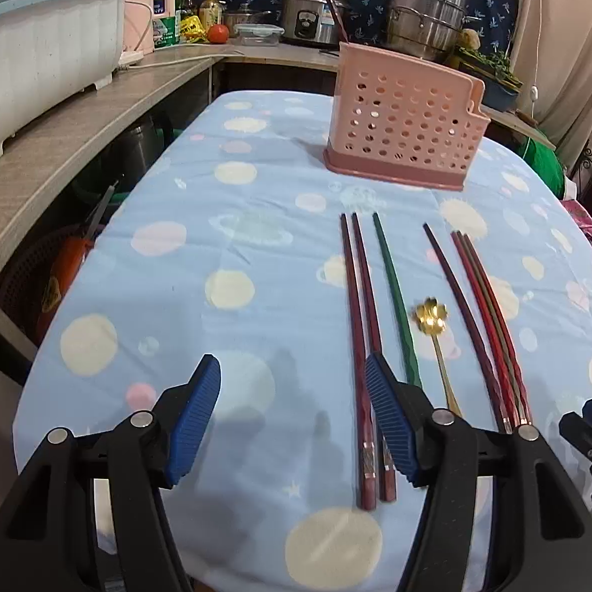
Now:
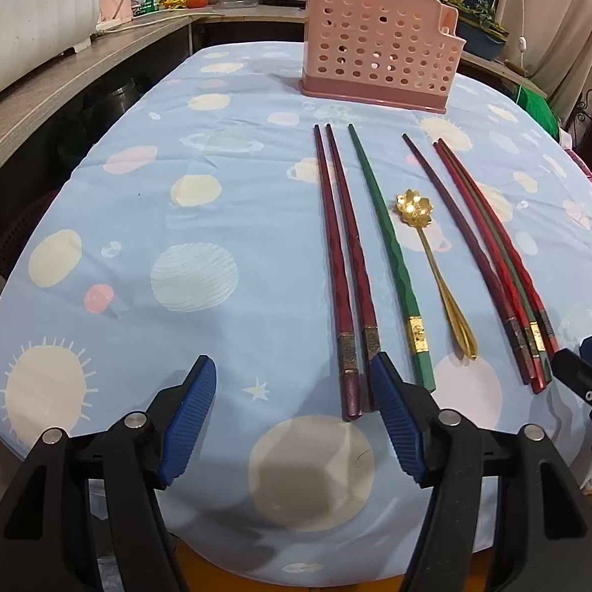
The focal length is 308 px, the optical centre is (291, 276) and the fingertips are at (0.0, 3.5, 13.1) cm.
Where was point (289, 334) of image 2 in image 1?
[319, 443]
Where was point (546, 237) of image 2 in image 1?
[546, 329]
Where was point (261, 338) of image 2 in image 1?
[296, 446]
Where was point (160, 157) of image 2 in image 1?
[190, 241]
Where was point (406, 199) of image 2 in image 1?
[425, 309]
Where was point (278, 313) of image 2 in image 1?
[311, 424]
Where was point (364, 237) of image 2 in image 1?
[385, 347]
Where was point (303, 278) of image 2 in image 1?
[331, 391]
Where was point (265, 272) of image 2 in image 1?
[298, 385]
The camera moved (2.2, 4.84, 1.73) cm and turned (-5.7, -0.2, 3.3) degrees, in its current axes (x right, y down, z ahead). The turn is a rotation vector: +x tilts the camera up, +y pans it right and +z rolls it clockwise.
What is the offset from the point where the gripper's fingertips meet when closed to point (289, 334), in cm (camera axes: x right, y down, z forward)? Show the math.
In image 1: (319, 443)
Lens distortion: too large to triangulate
Estimated depth: about 14.2 cm
Right of the camera = (x - centre x) * depth / focal length = (289 - 291) * 14.2 / 308 = -0.1 cm
Down from the camera = (y - centre y) * depth / focal length = (334 - 276) * 14.2 / 308 = 2.7 cm
From the fingertips = (right, down, depth) - fingertips = (-0.1, 2.7, 14.2) - (0.0, 3.5, 13.1) = (-0.1, -0.8, 1.1) cm
If I closed now, would that point be between the fingertips? maybe
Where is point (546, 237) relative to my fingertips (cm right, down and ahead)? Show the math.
In image 1: (546, 329)
Lens distortion: too large to triangulate
Estimated depth: about 19.8 cm
Right of the camera: about 22.2 cm
Down from the camera: about -3.4 cm
From the fingertips = (right, down, depth) - fingertips = (22.2, -3.4, 19.8) - (0.0, 3.5, 13.1) = (22.2, -6.9, 6.7) cm
If I closed now, would that point be between the fingertips? no
